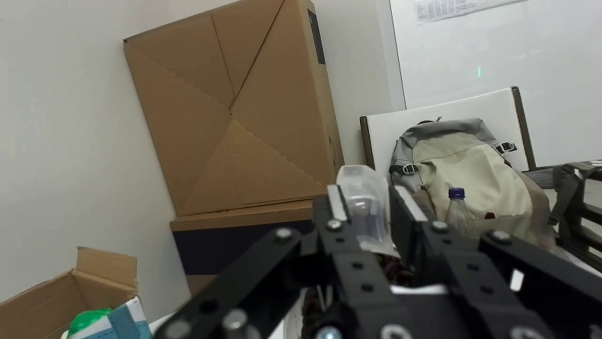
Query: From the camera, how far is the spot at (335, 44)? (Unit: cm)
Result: 141.6 centimetres.
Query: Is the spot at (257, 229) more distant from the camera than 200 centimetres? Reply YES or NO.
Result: NO.
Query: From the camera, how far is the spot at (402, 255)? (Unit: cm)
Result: 14.6 centimetres.
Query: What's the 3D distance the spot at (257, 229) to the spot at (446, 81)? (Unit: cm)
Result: 98.2 centimetres.
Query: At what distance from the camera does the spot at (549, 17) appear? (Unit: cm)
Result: 132.9 centimetres.
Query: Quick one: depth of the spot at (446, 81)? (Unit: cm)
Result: 142.8 centimetres.
